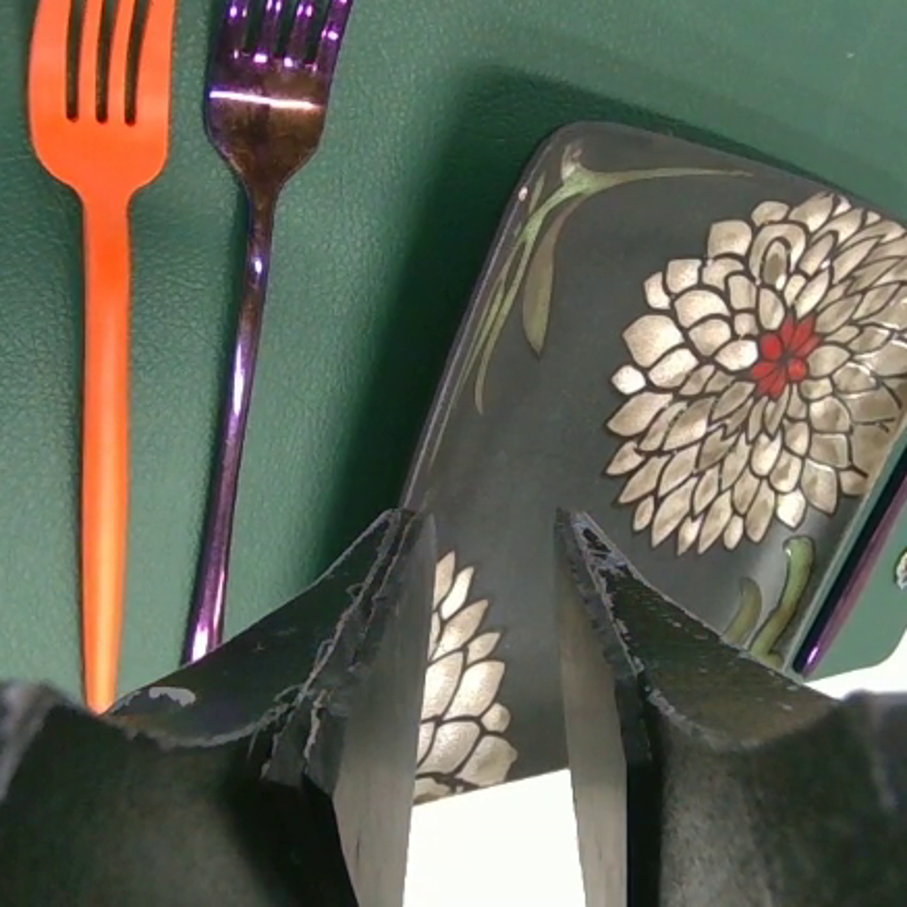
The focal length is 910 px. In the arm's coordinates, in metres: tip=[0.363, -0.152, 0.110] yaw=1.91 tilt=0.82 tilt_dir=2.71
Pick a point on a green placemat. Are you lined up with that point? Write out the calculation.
Green placemat: at (870, 44)
Spot straight below the gripper: (313, 421)
Offset right in the picture: about 0.160 m
Offset up in the picture: about 0.084 m
Picture right, in the arm's axes = (cos(yaw), sin(yaw)) = (cos(1.91), sin(1.91)) = (-0.333, 0.943)
Picture up, in the arm's axes = (-sin(yaw), cos(yaw)) = (-0.943, -0.333)
Move = offset right * picture right + offset up * picture up = 0.160 * (-0.333, 0.943) + 0.084 * (-0.943, -0.333) = (-0.132, 0.123) m
New position = tip + move = (0.363, -0.152) + (-0.132, 0.123) = (0.231, -0.029) m
Length of the move = sqrt((-0.132)^2 + 0.123^2) = 0.180 m
Lined up (within 0.02 m)? 0.180 >= 0.02, so no
